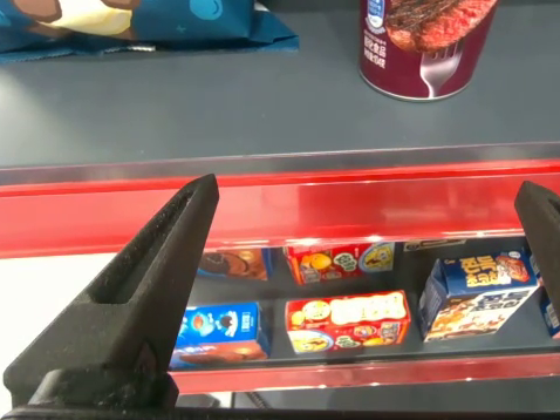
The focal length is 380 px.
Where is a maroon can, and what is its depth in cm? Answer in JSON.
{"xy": [423, 32], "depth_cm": 18.0}
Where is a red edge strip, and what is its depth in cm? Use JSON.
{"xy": [470, 368], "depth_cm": 50.2}
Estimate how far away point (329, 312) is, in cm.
45.3
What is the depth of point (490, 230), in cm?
20.4
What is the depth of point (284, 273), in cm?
55.6
